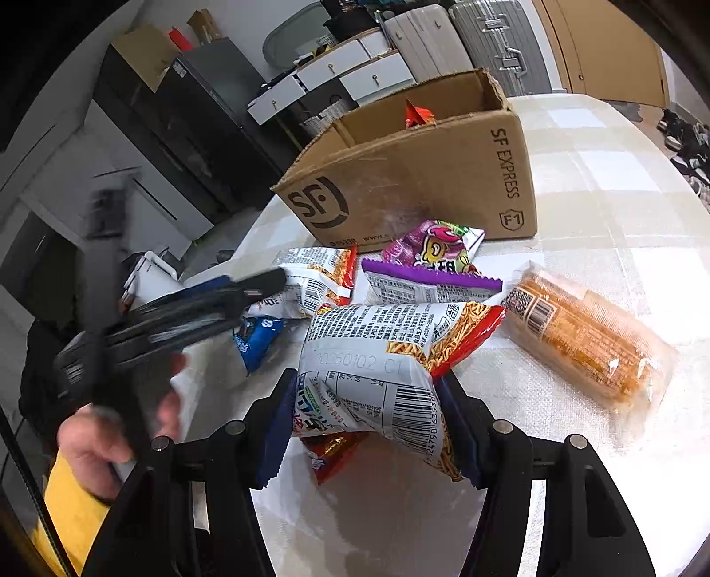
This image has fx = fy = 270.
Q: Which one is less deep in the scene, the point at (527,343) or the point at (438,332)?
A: The point at (438,332).
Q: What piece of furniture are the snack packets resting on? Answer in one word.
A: Table
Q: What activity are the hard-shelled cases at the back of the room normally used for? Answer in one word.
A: Travel
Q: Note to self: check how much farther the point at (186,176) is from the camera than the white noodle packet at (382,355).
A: 2.010 meters.
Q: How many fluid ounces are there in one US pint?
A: There are 16 US fluid ounces in one US pint.
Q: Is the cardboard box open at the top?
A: Yes, the cardboard box is open at the top.
